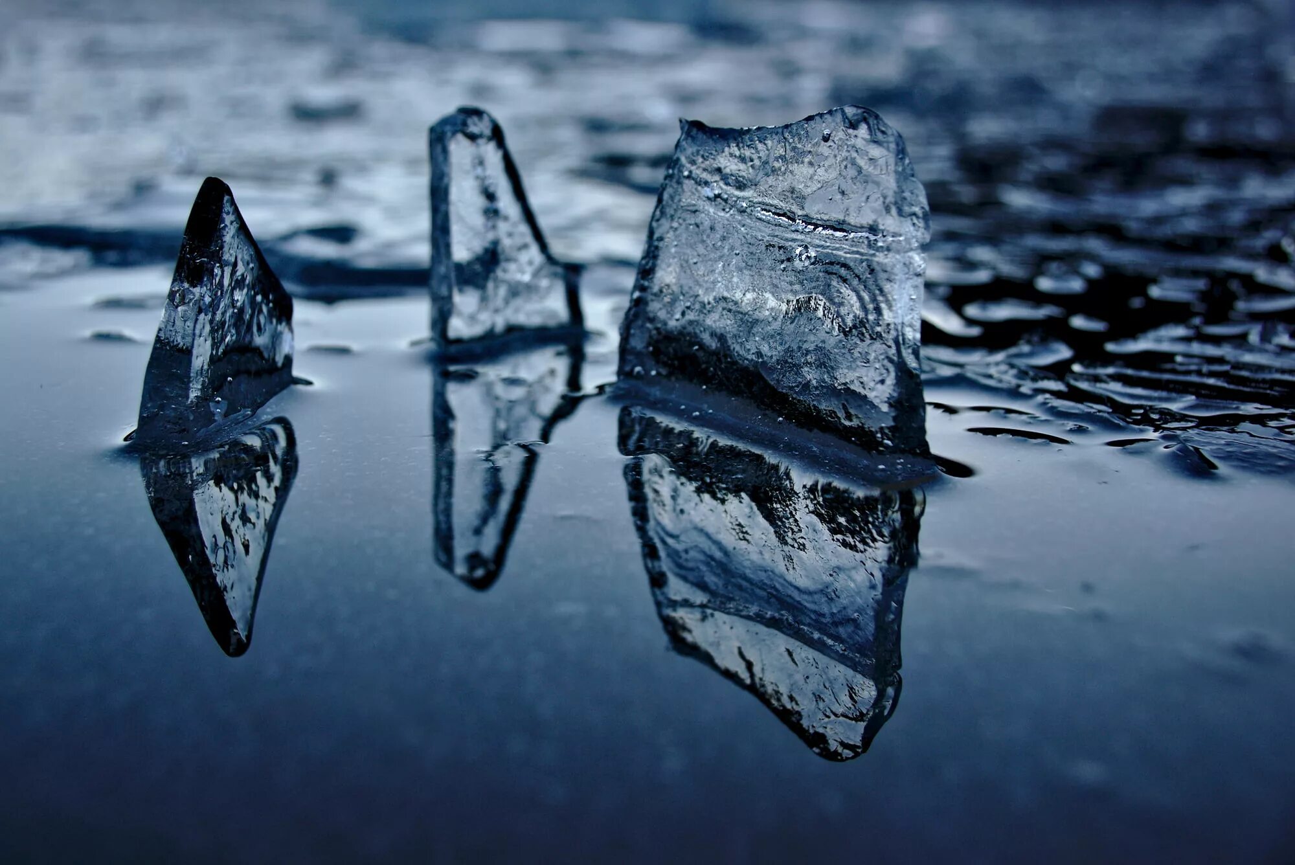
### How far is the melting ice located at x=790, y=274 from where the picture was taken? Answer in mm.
419

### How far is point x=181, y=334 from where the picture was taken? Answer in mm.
408

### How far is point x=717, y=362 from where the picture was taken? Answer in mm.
435

